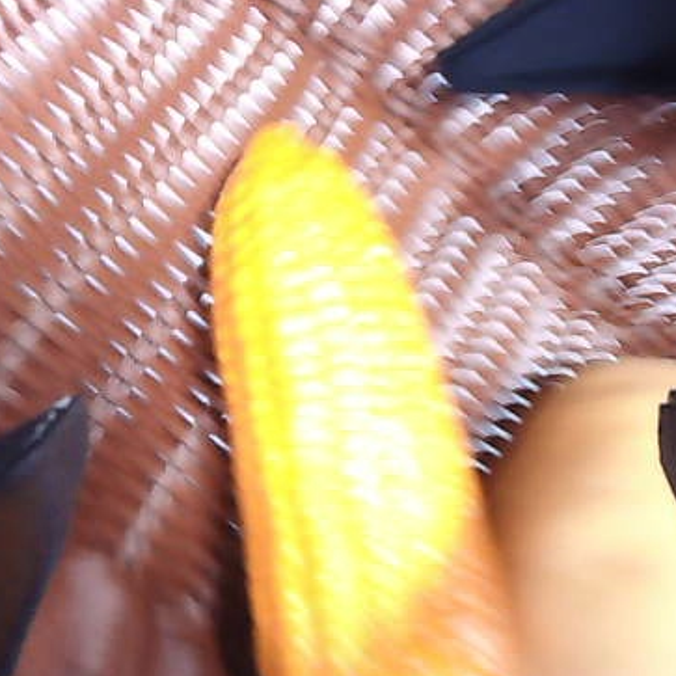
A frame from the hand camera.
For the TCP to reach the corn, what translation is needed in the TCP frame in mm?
Left 1 mm, then down 51 mm, then forward 24 mm

